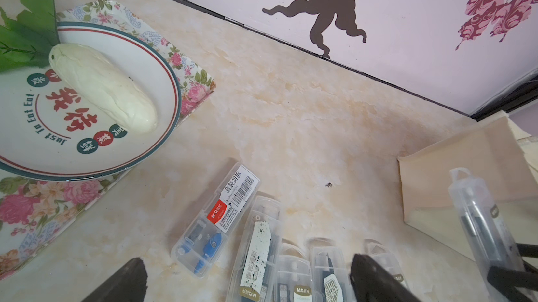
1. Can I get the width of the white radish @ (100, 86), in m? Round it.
Something like 0.04 metres.
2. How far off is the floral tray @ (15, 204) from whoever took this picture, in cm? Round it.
The floral tray @ (15, 204) sits about 19 centimetres away.
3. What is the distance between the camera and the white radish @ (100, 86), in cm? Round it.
22 centimetres, roughly.
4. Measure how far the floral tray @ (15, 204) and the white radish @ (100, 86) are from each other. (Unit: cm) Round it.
About 12 centimetres.
